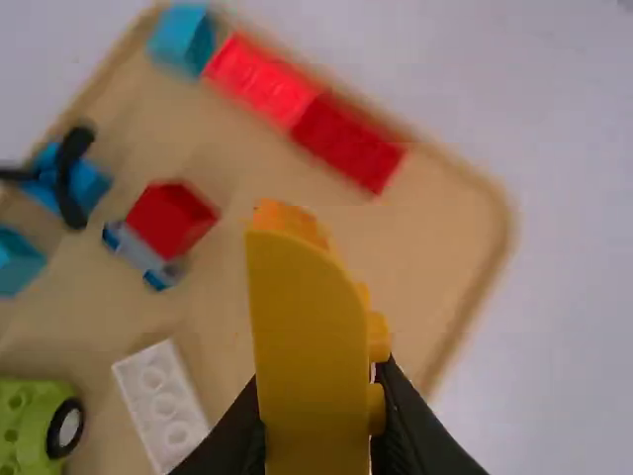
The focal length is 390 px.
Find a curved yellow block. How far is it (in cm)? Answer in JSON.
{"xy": [302, 341], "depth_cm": 6.7}
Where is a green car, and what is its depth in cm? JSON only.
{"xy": [30, 427], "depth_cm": 18.3}
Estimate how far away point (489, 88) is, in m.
0.253
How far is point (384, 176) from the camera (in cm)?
22.0
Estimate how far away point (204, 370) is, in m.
0.219
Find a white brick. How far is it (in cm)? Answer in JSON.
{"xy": [160, 404], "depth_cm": 20.3}
